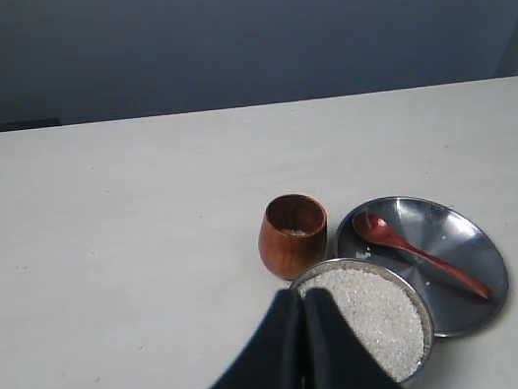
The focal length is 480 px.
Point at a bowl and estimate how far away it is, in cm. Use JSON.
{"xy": [423, 320], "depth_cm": 45.4}
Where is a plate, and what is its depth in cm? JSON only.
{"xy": [476, 297], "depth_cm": 54.8}
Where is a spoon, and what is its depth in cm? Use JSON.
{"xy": [456, 274], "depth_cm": 56.1}
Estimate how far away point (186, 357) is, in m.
0.465
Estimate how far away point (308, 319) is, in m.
0.098
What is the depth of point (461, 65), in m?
1.268
